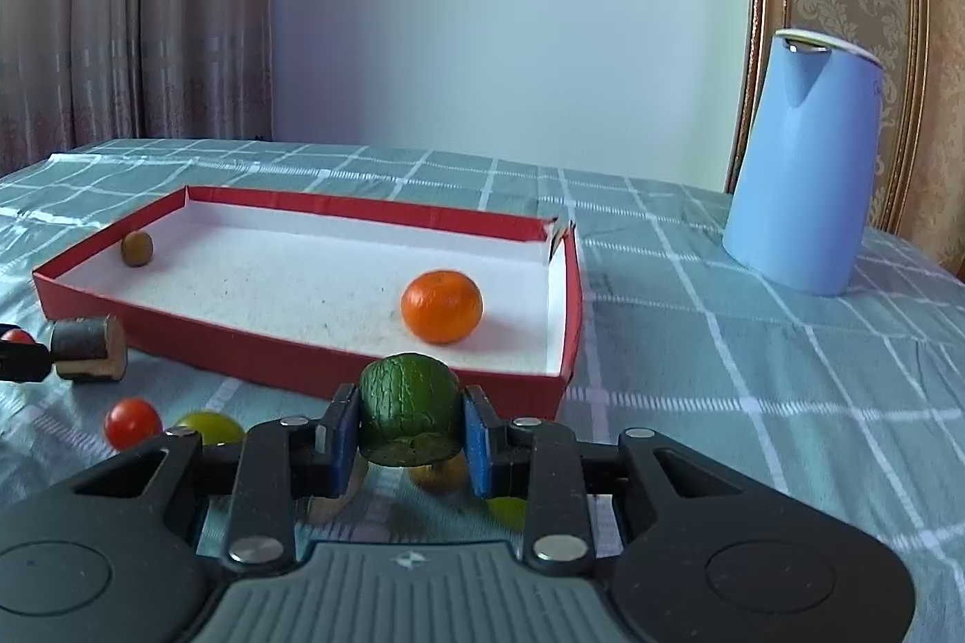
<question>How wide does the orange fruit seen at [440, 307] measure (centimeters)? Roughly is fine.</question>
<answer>4</answer>
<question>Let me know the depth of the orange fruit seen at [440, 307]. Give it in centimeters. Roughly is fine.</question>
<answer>28</answer>
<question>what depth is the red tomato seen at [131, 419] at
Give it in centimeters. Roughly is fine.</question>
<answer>19</answer>
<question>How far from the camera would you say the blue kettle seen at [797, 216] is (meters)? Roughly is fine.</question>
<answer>0.36</answer>
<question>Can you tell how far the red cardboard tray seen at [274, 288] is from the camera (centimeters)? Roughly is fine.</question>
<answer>33</answer>
